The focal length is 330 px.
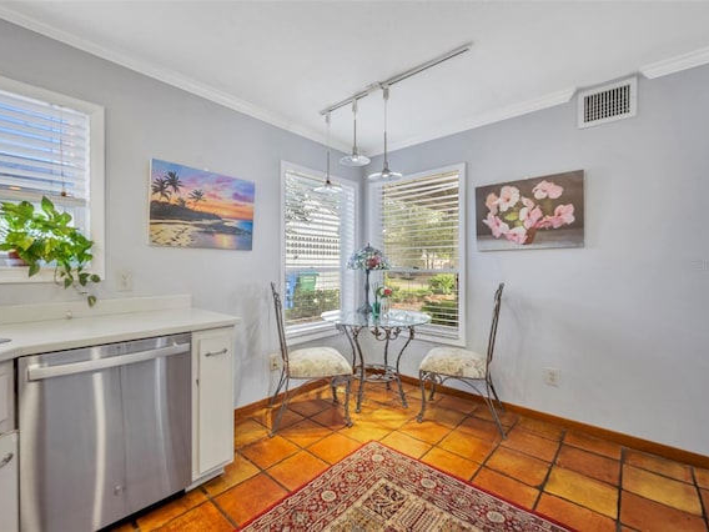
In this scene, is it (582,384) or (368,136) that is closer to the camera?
(582,384)

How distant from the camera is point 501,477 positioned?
1918 millimetres

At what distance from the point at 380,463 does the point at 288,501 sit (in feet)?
1.94

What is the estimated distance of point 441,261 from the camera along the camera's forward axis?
3.16 metres

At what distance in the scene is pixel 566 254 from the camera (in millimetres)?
2488

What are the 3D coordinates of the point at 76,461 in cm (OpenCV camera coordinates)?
(-114, 80, 132)

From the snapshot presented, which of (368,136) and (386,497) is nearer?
(386,497)

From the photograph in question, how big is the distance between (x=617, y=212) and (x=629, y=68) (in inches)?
35.8

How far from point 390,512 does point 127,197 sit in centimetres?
226

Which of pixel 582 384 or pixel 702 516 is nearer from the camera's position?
pixel 702 516

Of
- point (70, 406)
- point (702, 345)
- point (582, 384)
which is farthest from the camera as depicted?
point (582, 384)

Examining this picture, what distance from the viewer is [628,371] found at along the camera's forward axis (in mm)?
2280

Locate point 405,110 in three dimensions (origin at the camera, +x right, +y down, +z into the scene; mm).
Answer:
(407, -1268, 2731)

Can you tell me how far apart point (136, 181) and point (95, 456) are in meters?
1.49

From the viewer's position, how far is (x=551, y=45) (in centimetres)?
196

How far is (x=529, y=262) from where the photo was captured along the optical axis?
2.64 meters

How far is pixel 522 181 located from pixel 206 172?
7.80ft

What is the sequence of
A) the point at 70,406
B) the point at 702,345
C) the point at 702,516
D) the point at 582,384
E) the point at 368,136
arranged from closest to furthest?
the point at 70,406
the point at 702,516
the point at 702,345
the point at 582,384
the point at 368,136

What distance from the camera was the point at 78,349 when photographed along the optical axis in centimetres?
131

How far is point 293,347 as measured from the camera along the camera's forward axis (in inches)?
117

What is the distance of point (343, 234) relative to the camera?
3547 mm

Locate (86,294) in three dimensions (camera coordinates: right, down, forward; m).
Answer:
(-1.50, 0.16, 1.81)

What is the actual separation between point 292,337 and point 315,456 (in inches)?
41.9
